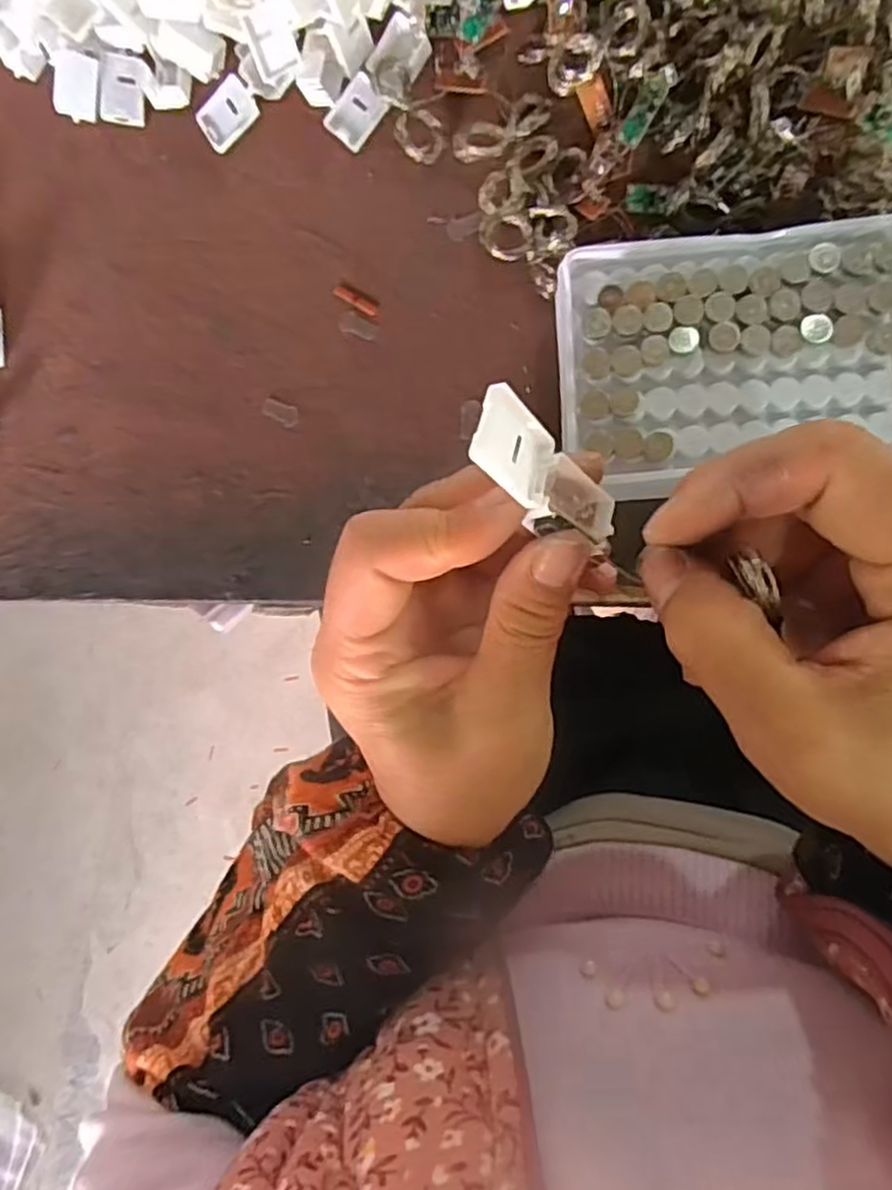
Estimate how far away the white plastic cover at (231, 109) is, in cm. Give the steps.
Endpoints: (250, 90), (206, 139)
Actual size ≈ 3.0 cm
Size in the image = √((250 - 206)² + (139 - 90)²) = 66 px
Focal length ≈ 730 px
Depth = focal length × actual size / size in the image = 730 × 3.0 / 66 = 33.2 cm
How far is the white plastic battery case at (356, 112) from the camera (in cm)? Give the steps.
Endpoints: (375, 88), (338, 140)
Actual size ≈ 2.9 cm
Size in the image = √((375 - 338)² + (140 - 88)²) = 64 px
Depth = focal length × actual size / size in the image = 730 × 2.9 / 64 = 33.1 cm
